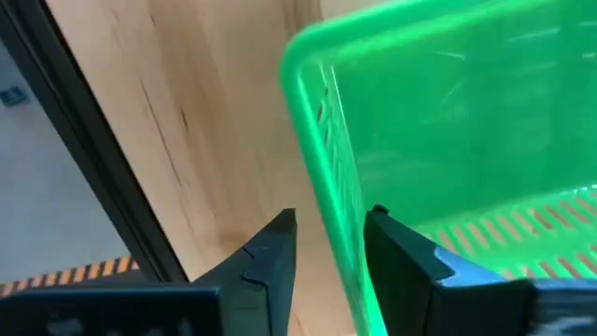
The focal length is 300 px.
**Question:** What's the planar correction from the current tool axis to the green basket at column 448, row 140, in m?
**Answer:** Right 0.053 m and up 0.021 m.

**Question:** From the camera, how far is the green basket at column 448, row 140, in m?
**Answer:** 0.133 m.

